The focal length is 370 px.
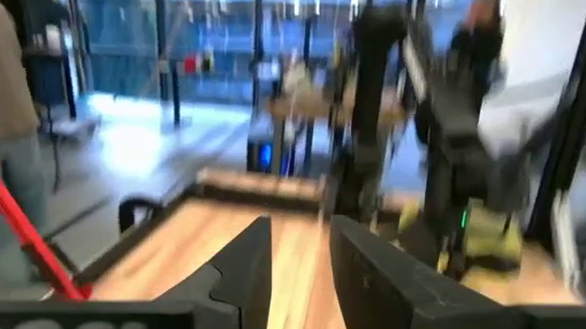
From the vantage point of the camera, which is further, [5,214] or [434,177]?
[434,177]

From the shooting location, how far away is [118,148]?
3818 millimetres

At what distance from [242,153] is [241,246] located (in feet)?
12.616

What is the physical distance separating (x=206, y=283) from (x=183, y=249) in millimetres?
633

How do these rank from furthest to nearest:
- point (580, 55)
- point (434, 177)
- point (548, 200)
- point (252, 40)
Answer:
1. point (252, 40)
2. point (548, 200)
3. point (580, 55)
4. point (434, 177)

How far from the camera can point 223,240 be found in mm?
692

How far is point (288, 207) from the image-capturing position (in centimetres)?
82.5

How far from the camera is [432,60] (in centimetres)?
57.3

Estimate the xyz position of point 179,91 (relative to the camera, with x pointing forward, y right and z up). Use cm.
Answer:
(487.1, -151.4, 96.8)

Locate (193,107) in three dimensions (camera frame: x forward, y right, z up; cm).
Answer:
(490.0, -132.0, 75.6)

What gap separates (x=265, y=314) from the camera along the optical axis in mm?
85

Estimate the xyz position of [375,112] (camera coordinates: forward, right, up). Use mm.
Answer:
(718, 156, 99)

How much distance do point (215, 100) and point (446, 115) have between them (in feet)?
14.979

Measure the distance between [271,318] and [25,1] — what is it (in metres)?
4.063

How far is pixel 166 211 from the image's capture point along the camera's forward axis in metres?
0.766

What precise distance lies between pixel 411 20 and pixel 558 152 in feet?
1.171

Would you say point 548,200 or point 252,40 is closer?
point 548,200

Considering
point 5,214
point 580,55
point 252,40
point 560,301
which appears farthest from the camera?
point 252,40

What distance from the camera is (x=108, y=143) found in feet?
13.179

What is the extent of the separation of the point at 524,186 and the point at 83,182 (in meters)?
3.213

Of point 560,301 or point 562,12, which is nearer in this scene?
point 560,301

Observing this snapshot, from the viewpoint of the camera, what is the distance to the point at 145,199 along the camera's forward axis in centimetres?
74.1

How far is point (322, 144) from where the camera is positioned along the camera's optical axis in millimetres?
3473
